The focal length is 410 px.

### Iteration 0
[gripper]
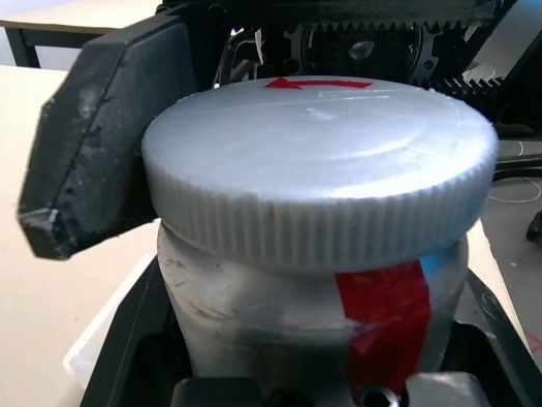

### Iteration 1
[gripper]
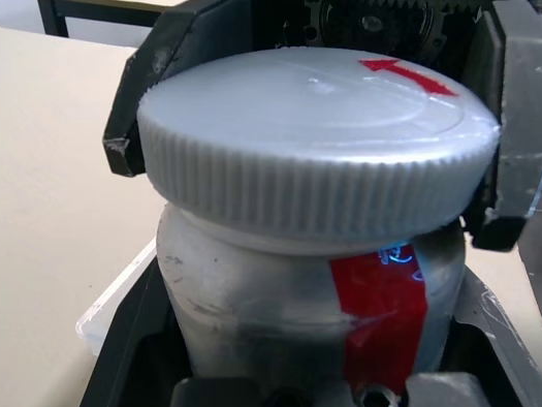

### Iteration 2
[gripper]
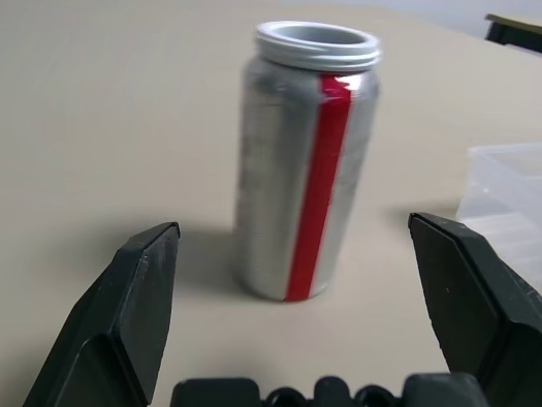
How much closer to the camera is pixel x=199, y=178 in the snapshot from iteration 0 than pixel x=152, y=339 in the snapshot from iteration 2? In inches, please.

1.3 inches

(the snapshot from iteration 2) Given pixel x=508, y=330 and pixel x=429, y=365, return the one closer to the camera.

pixel x=508, y=330

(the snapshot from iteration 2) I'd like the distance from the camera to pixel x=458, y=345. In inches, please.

3.6 inches

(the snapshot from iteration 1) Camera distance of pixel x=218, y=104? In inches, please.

2.8 inches

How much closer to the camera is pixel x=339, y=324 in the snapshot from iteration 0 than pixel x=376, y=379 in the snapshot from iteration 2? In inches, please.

3.9 inches

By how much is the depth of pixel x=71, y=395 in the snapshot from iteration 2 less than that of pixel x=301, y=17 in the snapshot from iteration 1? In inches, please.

2.6 inches

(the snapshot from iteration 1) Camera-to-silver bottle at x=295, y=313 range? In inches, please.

2.5 inches

